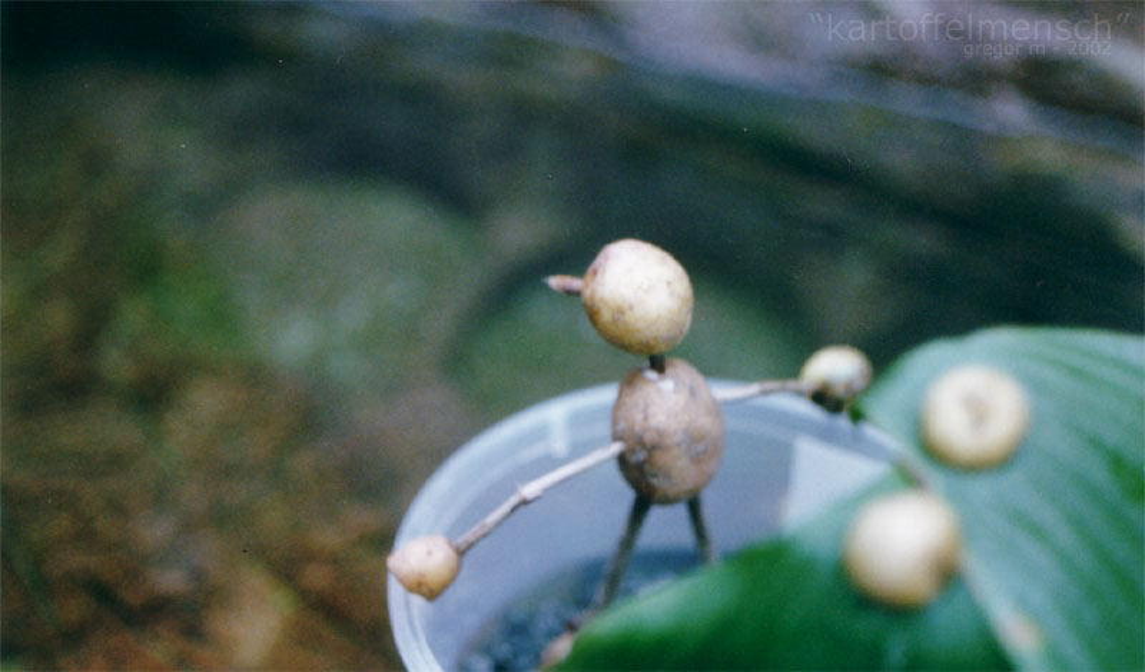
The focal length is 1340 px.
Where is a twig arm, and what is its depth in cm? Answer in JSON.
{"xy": [536, 492], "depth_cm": 22.8}
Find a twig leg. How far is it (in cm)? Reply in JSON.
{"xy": [620, 556], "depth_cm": 26.1}
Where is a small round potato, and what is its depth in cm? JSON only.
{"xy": [669, 432], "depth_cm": 23.0}
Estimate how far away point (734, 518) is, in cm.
32.5
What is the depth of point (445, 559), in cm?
22.3
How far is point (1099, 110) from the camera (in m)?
0.344
